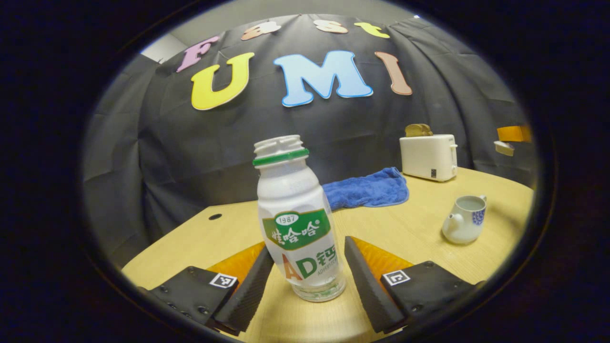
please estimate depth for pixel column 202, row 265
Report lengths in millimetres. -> Close to 212 millimetres.
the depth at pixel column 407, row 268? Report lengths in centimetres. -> I'd estimate 6.5 centimetres.
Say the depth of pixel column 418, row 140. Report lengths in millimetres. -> Somewhere near 439 millimetres.
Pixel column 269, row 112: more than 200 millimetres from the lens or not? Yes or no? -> Yes
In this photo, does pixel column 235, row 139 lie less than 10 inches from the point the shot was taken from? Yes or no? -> No
